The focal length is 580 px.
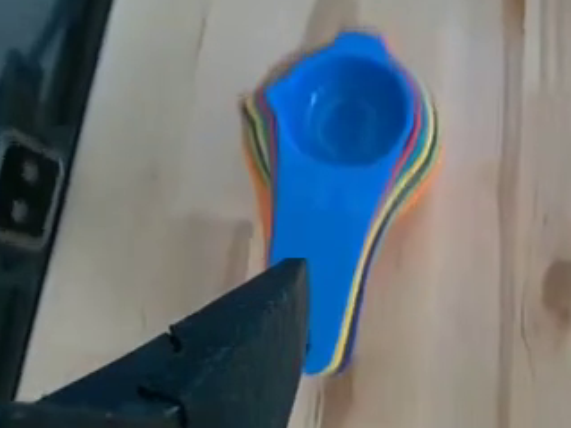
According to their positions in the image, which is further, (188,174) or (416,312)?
(188,174)

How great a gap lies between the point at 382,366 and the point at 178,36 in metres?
0.203

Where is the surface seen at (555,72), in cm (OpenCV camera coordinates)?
(14.8, -7.8, 29.5)

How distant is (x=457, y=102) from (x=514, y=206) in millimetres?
63

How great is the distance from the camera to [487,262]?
279 mm

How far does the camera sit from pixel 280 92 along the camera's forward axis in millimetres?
234

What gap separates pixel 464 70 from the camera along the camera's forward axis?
11.87 inches

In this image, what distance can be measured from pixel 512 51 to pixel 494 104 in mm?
34

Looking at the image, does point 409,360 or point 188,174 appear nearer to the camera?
point 409,360

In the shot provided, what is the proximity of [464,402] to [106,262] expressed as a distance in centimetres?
18.4

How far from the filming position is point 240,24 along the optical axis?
0.323 metres

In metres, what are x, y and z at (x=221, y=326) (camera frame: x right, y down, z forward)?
(-0.008, 0.014, 0.078)

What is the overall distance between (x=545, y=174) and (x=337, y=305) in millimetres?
142

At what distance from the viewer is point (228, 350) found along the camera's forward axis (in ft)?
0.235

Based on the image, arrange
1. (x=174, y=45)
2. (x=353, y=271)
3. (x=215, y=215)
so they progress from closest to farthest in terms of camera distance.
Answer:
(x=353, y=271) → (x=215, y=215) → (x=174, y=45)

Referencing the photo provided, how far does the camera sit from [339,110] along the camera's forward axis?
23.7 cm

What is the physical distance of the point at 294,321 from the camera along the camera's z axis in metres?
0.095

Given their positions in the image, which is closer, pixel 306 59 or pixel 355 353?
pixel 306 59

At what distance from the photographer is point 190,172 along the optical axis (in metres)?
0.308

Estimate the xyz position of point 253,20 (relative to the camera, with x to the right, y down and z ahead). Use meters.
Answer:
(-0.017, -0.106, 0.322)

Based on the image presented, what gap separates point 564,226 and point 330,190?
0.137 m

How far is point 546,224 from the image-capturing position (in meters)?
0.279

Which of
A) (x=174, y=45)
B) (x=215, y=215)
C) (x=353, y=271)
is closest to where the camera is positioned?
(x=353, y=271)
